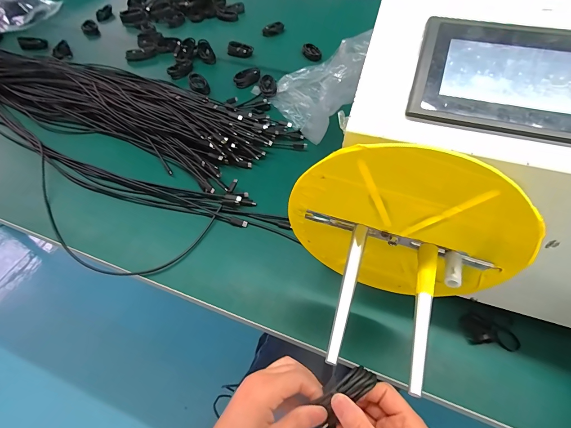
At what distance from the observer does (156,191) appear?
514 mm

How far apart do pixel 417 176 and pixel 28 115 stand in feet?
2.465

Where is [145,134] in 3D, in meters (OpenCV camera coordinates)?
(-0.264, -0.150, 0.559)

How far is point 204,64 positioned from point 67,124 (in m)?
0.356

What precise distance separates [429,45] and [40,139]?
67.4 cm

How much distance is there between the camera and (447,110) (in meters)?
0.240

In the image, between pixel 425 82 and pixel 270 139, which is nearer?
pixel 425 82

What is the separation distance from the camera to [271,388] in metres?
0.249

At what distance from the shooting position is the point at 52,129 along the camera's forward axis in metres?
0.592

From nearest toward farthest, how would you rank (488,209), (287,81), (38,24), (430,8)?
(488,209)
(430,8)
(287,81)
(38,24)

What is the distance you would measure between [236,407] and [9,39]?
110.6 centimetres

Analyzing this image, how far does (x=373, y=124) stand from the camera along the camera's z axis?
0.255 m

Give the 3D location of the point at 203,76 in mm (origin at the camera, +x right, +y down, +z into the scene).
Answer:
(-202, -342, 735)

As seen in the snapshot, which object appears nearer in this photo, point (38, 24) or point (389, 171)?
point (389, 171)

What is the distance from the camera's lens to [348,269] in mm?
248

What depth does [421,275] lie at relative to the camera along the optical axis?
242 mm

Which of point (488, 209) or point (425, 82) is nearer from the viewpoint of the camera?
point (488, 209)

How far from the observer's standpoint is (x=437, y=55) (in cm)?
25.2

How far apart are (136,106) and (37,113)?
9.11 inches

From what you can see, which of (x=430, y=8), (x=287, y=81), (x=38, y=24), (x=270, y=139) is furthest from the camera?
(x=38, y=24)

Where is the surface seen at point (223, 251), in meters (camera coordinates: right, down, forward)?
(-0.096, 0.058, 0.459)

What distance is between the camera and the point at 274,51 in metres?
0.845

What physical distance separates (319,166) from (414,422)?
215 millimetres
